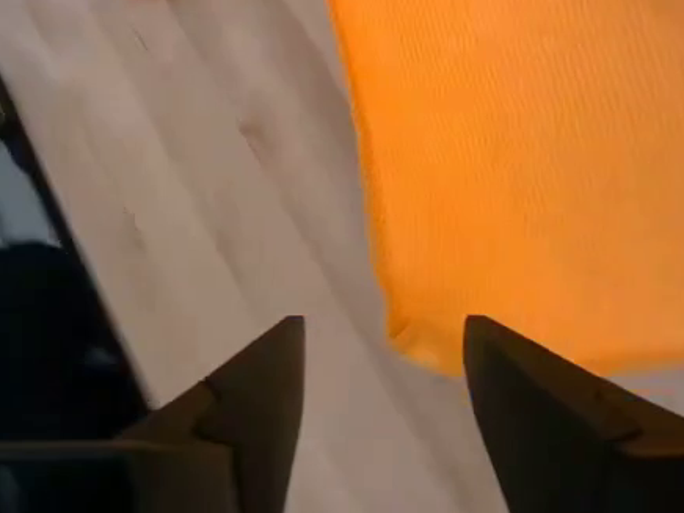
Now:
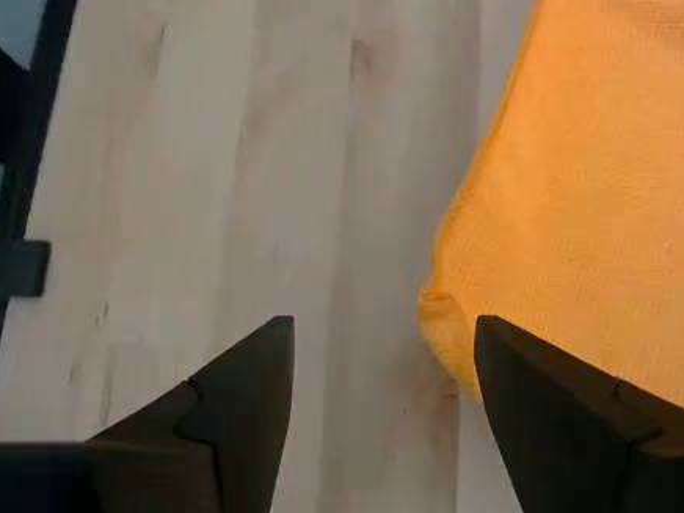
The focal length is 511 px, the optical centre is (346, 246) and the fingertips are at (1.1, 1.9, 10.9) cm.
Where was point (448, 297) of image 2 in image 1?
[411, 320]
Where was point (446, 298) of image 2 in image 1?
[410, 322]
